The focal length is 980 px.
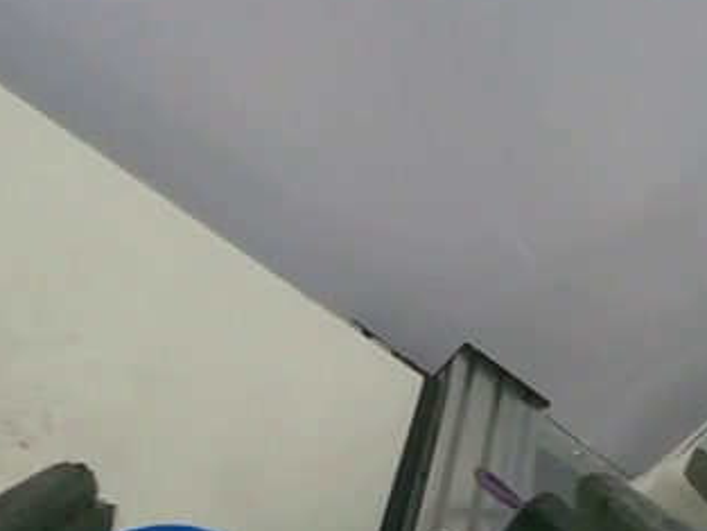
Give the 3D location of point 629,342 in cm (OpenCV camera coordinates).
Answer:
(22.4, 6.3, 78.8)

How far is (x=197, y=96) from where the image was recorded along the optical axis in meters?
0.757

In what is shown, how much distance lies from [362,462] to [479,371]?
188mm

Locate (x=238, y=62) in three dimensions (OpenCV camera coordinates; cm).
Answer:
(-8.4, -14.7, 73.7)

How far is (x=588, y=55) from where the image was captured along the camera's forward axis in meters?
0.680

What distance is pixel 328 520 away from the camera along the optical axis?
24.21 inches

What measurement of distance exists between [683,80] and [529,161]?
0.119 m

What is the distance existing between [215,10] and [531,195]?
266 millimetres

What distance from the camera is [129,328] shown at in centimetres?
63.1

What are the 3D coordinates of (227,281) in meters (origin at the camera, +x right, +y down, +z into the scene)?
(-0.092, 0.013, 0.719)

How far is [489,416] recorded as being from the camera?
78.5 cm

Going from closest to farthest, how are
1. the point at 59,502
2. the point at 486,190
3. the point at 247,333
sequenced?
the point at 59,502 → the point at 247,333 → the point at 486,190

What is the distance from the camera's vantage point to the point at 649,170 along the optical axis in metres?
0.711

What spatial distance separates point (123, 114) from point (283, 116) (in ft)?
0.423

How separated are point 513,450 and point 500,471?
0.034m

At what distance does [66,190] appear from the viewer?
0.687m

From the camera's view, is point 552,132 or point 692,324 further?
point 692,324

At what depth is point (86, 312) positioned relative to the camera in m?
0.621

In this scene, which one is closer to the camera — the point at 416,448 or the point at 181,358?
the point at 181,358

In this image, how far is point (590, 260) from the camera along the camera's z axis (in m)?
0.758

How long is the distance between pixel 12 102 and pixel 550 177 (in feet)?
1.285

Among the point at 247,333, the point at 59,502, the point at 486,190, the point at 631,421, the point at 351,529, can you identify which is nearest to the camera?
the point at 59,502

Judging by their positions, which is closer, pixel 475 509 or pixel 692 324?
pixel 475 509
